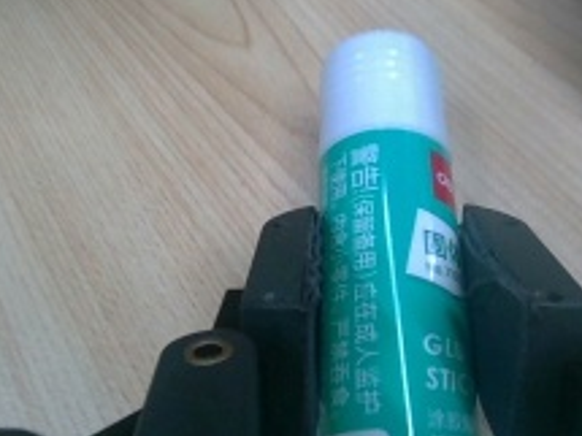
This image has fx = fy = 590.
Input: Not the pixel distance, the real one: how far is the glue stick at <383, 250> from the spot at pixel <364, 388> (cm)? Return JSON.
Output: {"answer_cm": 2.0}
Input: Quick one: the spot at pixel <364, 388> or the spot at pixel <542, 58>, which is farther out from the camera? Return JSON.
Output: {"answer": "spot at pixel <542, 58>"}
Input: What's the depth of the glue stick at <383, 250> in this frame (cm)? Return JSON.
Output: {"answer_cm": 8.6}
